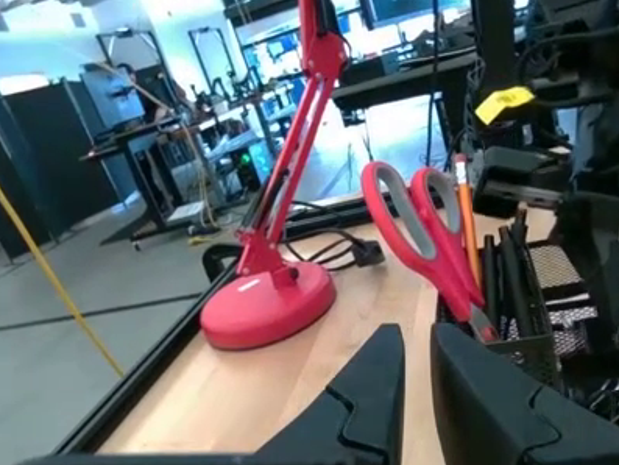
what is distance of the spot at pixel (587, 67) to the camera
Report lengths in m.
0.32 m from the camera.

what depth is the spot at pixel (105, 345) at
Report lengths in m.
About 2.77 m.

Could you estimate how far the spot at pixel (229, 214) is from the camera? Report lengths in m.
That's 4.46 m.

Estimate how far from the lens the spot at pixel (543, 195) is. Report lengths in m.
It's about 0.31 m away.

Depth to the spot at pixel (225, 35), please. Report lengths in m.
Looks like 4.86 m.

